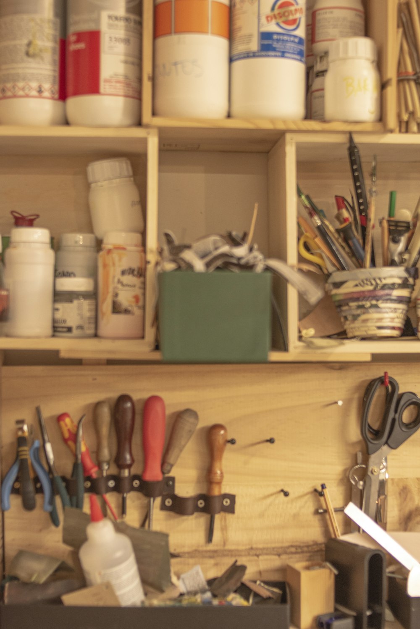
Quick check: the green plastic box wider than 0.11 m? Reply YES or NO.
YES
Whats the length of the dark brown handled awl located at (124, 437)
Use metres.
around 0.17 m
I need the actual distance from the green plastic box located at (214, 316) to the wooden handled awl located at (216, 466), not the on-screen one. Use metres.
around 0.27 m
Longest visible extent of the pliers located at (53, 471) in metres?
around 0.16 m
